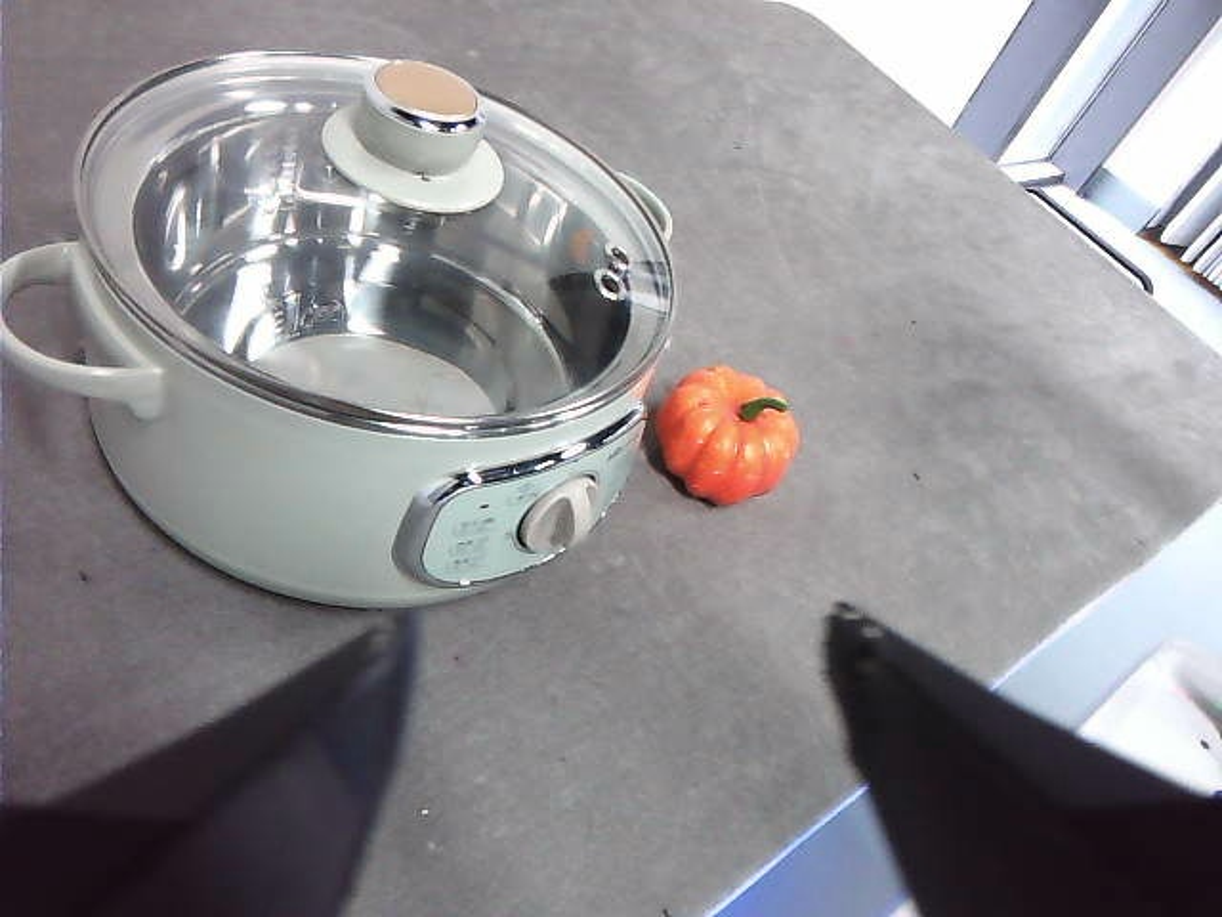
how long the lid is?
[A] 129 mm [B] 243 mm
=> [B]
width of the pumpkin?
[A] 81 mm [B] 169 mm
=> [A]
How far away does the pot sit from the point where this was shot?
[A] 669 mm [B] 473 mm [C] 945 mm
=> [B]
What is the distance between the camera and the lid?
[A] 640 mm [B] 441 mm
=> [B]
